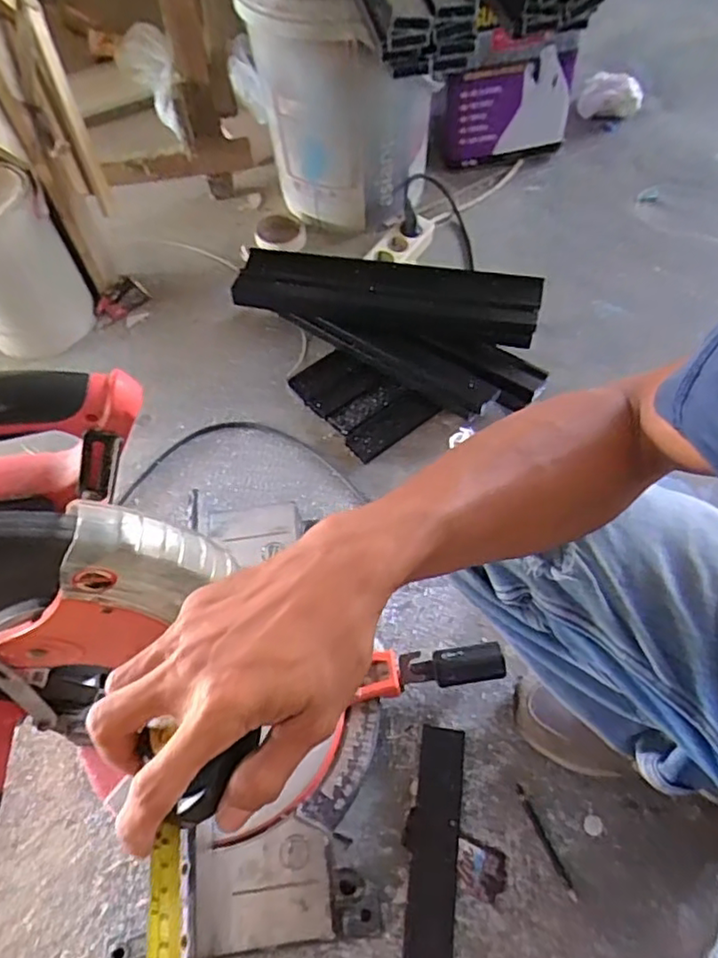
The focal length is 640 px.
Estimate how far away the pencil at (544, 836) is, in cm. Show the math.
Opposite edges: (516, 784), (576, 900)
Physical size parallel to the image plane ≈ 13.3 cm
Size in pixels = √((576 - 516)² + (900 - 784)²) = 131 px
Distance = focal length × physical size / size in pixels = 640 × 13.3 / 131 = 65.0 cm
